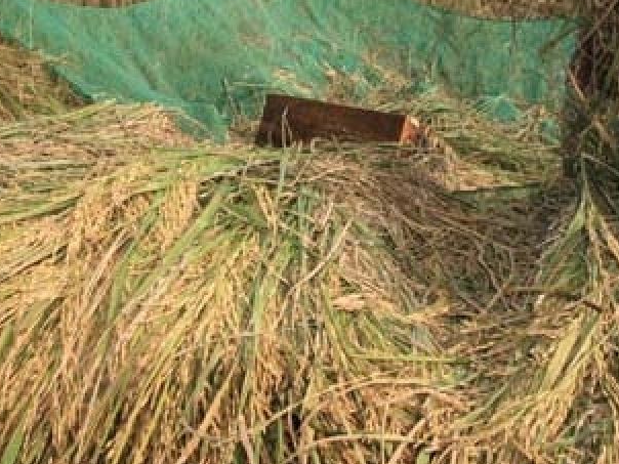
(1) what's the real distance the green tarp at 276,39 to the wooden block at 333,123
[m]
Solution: Approximately 2.21 meters.
